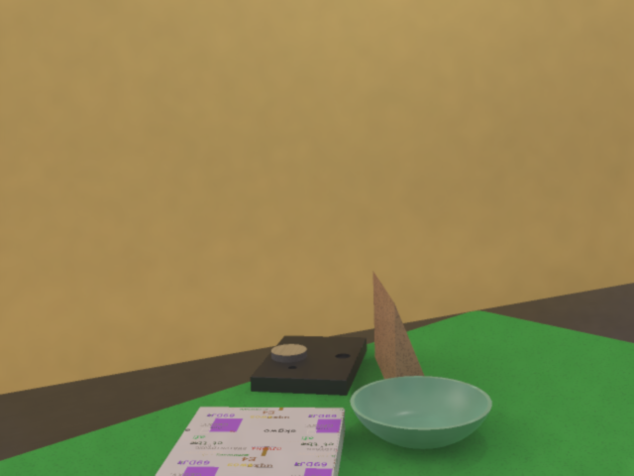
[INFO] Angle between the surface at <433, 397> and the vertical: 41 degrees
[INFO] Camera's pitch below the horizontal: 10 degrees
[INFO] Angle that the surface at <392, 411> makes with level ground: 35 degrees
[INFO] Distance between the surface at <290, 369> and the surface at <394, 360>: 12cm
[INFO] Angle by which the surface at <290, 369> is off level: 2 degrees
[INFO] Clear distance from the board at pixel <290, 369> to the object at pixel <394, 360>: 1cm
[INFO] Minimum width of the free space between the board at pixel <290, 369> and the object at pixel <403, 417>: 5cm
